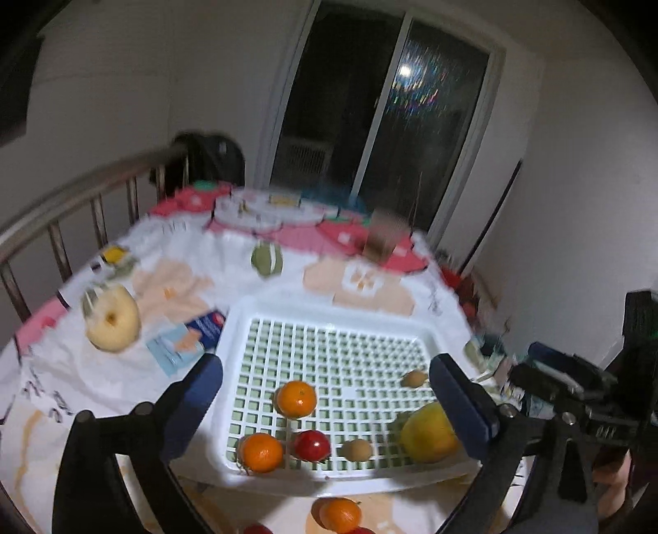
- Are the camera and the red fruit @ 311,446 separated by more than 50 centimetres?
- No.
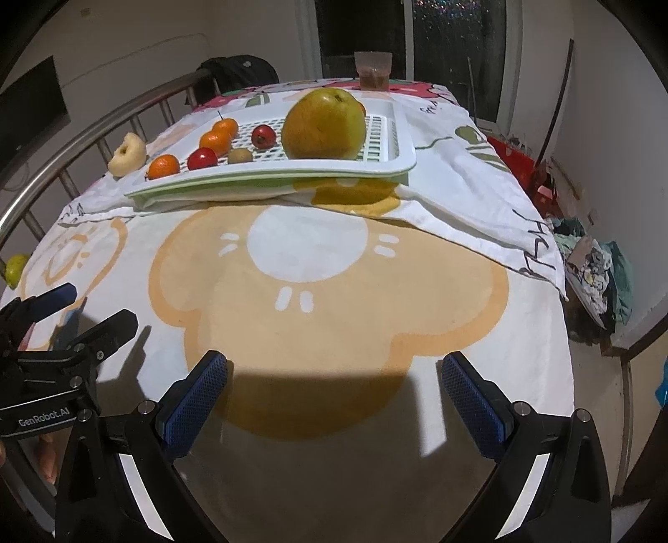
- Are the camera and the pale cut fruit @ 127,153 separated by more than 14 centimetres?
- Yes.
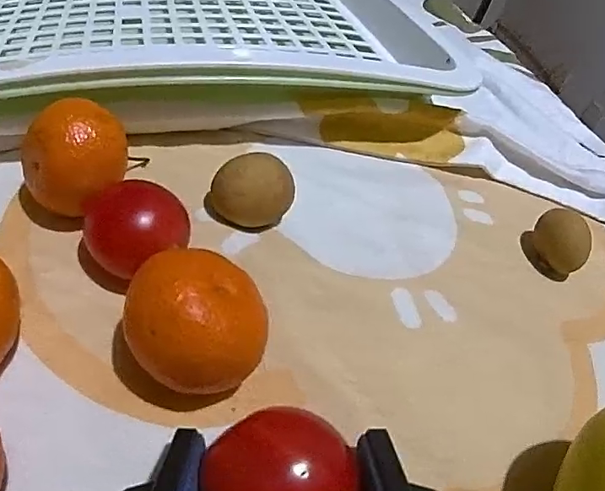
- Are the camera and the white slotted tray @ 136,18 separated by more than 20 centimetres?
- Yes.
